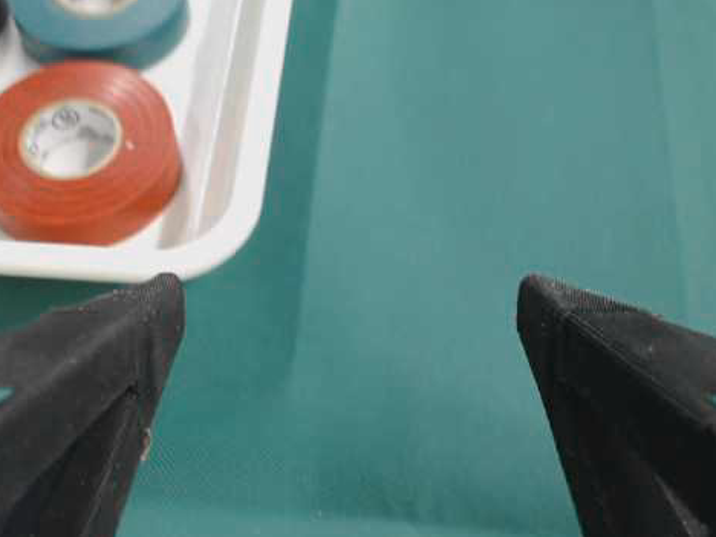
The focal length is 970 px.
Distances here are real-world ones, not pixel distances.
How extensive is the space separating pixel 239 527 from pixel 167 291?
5.81 inches

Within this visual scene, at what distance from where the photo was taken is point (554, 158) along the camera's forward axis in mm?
366

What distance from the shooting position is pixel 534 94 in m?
0.383

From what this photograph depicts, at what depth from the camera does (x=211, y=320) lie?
323 millimetres

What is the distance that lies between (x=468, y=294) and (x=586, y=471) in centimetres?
20.0

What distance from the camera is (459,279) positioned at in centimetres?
33.5

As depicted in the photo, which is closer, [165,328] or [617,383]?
[617,383]

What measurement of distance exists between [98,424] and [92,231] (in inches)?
7.81

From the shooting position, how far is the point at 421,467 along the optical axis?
0.297 m

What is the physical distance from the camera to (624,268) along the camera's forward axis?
340mm

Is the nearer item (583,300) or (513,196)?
(583,300)

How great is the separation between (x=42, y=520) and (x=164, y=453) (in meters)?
0.172

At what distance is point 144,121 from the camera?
1.132ft

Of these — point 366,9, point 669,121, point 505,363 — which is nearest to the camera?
point 505,363

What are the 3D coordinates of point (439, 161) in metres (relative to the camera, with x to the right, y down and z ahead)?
(0.030, -0.040, 0.363)

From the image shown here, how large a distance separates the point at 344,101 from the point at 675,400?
0.292 m

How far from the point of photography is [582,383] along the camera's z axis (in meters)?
0.130

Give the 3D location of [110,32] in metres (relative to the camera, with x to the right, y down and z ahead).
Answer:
(-0.094, -0.090, 0.367)

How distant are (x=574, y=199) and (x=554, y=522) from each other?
121mm

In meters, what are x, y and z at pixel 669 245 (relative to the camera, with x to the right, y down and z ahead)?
(0.109, -0.008, 0.345)

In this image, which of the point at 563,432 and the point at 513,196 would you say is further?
the point at 513,196

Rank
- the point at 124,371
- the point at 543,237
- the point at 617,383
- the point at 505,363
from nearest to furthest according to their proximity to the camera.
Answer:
the point at 617,383 < the point at 124,371 < the point at 505,363 < the point at 543,237

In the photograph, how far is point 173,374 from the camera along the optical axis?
0.312 metres
